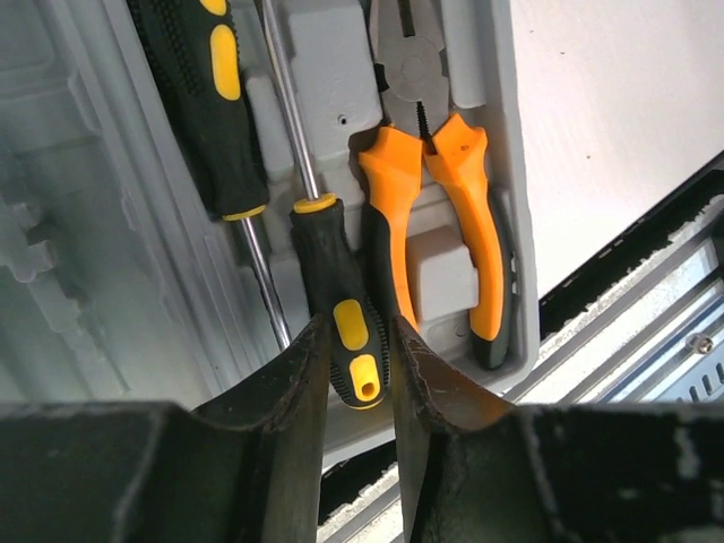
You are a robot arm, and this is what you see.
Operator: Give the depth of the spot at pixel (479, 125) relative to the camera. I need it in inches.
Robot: Approximately 6.3 inches
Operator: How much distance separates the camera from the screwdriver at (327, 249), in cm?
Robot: Approximately 14.6 centimetres
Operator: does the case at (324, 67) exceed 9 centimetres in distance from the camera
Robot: Yes
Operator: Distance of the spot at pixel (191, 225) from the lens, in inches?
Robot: Approximately 5.3 inches
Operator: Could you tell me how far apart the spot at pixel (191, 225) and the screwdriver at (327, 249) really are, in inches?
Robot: Approximately 1.7 inches
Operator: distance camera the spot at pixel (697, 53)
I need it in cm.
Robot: Approximately 20.4 centimetres
